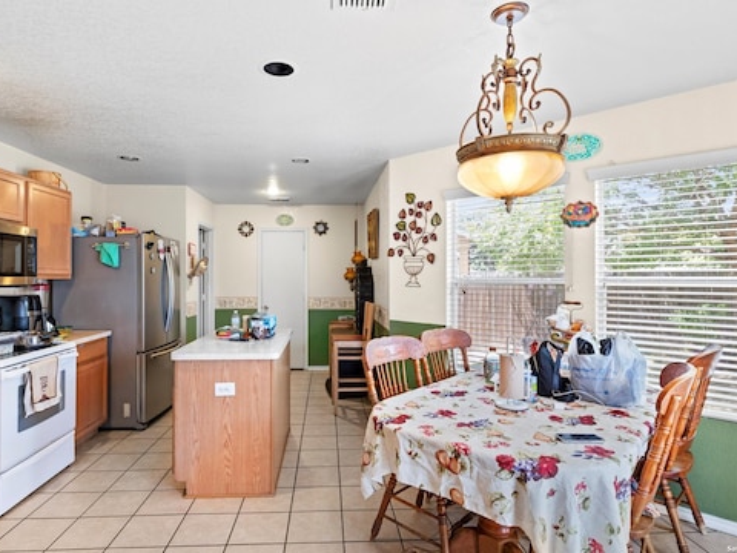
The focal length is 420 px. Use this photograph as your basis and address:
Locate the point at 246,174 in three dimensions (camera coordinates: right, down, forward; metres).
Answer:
(-1.22, -1.01, 4.08)

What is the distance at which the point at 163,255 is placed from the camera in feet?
12.7

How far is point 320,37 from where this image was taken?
1789mm

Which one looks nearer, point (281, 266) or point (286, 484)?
point (286, 484)

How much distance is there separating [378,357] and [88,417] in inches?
101

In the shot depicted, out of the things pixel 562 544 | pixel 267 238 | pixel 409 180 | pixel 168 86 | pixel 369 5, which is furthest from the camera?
pixel 267 238

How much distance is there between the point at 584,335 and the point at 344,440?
2086mm

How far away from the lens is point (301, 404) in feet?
14.2

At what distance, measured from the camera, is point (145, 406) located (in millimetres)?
3554

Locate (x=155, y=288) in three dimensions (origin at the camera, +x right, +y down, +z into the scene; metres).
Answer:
(-1.94, 0.10, 3.71)

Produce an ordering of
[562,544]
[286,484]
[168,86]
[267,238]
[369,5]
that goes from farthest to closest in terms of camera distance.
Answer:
[267,238] → [286,484] → [168,86] → [369,5] → [562,544]

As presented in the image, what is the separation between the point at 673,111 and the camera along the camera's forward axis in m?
2.48

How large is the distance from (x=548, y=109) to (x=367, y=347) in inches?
74.8

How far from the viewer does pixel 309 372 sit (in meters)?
5.72

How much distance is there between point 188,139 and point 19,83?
3.41 feet

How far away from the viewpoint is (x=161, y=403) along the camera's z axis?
3.84m

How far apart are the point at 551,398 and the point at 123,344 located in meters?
3.31

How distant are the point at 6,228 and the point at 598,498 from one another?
3.52 metres

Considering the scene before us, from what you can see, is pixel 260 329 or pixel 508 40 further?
pixel 260 329

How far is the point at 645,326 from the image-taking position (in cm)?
259

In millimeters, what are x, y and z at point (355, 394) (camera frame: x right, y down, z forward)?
(-150, 1233, 4405)

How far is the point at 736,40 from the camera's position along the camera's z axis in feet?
6.30

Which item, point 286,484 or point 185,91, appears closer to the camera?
point 185,91
